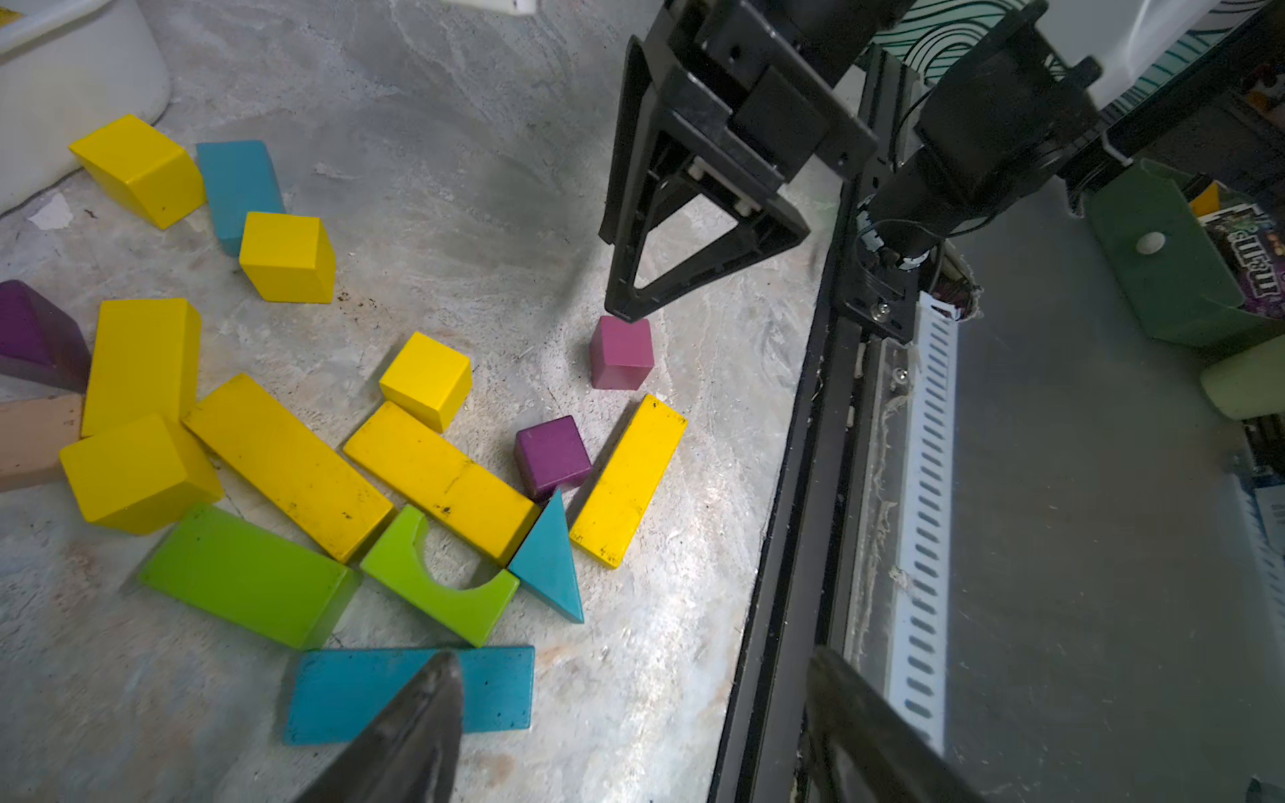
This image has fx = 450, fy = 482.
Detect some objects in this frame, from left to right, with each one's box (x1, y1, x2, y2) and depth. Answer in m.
1. yellow cube: [60, 414, 224, 535], 0.167 m
2. yellow cube: [70, 115, 205, 230], 0.209 m
3. yellow rectangular block: [82, 298, 201, 437], 0.193 m
4. green rectangular block: [139, 505, 361, 650], 0.166 m
5. yellow rectangular block: [184, 374, 393, 562], 0.195 m
6. blue rectangular block: [196, 141, 285, 256], 0.235 m
7. yellow cube: [240, 211, 337, 304], 0.213 m
8. blue rectangular block: [284, 646, 535, 745], 0.174 m
9. yellow rectangular block: [345, 402, 539, 567], 0.210 m
10. green arch block: [360, 505, 519, 647], 0.182 m
11. yellow cube: [379, 332, 473, 433], 0.213 m
12. blue triangular block: [508, 490, 584, 624], 0.198 m
13. purple cube: [515, 416, 592, 501], 0.215 m
14. yellow rectangular block: [570, 394, 687, 569], 0.225 m
15. purple cube: [590, 315, 655, 390], 0.246 m

